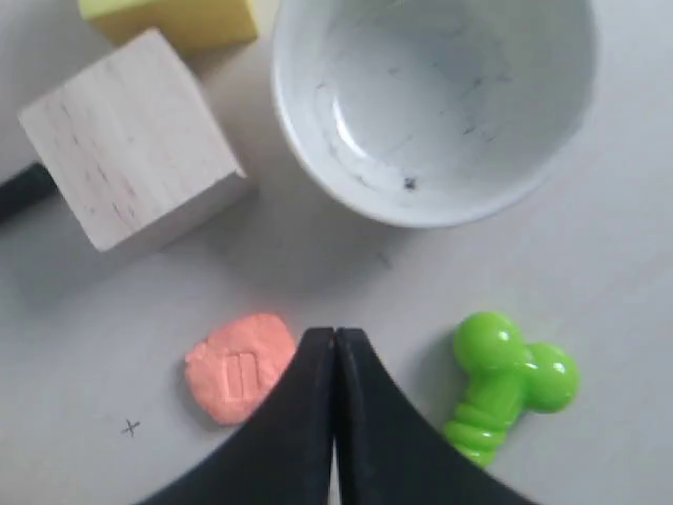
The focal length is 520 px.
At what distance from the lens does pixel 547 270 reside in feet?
0.849

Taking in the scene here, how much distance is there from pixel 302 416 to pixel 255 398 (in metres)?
0.179

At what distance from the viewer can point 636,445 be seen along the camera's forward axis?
25.8 cm

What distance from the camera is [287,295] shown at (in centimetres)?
26.0

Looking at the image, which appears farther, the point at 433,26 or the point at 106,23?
the point at 433,26

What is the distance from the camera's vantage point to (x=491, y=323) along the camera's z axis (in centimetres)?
23.6

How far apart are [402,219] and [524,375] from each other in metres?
0.094

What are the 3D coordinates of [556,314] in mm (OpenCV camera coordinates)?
(110, 42, 259)

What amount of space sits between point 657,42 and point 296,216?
19.8 centimetres

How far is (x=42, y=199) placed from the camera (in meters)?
0.255

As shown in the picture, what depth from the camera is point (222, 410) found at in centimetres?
24.7

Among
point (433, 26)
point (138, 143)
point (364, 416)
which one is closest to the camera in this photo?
point (364, 416)

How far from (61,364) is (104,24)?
0.165 metres

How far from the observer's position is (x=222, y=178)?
0.200 m

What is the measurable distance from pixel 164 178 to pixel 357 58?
109 millimetres

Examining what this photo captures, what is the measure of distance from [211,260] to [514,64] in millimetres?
170

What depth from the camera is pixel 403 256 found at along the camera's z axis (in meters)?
0.260

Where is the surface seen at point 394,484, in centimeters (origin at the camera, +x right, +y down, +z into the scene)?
(0.7, 3.0, 6.2)

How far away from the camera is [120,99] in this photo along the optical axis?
198 mm

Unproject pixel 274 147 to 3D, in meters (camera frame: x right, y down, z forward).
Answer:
(-0.030, -0.041, 0.259)

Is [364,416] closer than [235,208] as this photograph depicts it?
Yes

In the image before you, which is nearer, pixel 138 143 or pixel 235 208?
pixel 138 143

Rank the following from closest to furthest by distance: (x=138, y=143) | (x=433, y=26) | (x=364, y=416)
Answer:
(x=364, y=416) < (x=138, y=143) < (x=433, y=26)
